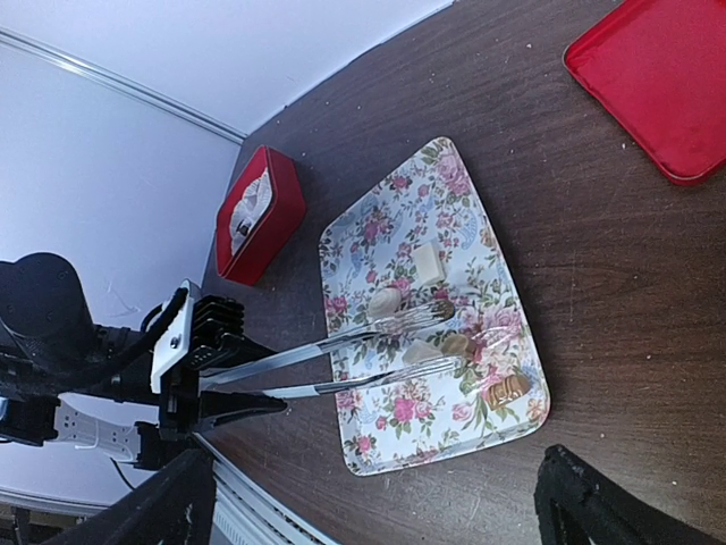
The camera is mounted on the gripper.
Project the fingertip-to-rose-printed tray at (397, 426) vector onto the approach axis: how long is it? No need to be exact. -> Projected onto the approach axis, the distance from the fingertips to the rose-printed tray comes to 18 centimetres.
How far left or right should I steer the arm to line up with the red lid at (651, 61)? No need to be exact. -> Seen from the wrist camera, the red lid at (651, 61) is offset from the fingertips by 24 centimetres to the right.
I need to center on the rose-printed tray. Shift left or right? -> For alignment with the rose-printed tray, the direction of travel is right.
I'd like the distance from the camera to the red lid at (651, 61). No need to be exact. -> Looking through the camera, the red lid at (651, 61) is about 23 centimetres away.
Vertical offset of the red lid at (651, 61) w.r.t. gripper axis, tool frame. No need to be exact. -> Measured in the wrist cam image, the red lid at (651, 61)'s vertical distance from the end effector's aim line is 16 centimetres up.
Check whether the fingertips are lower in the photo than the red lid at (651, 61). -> Yes.
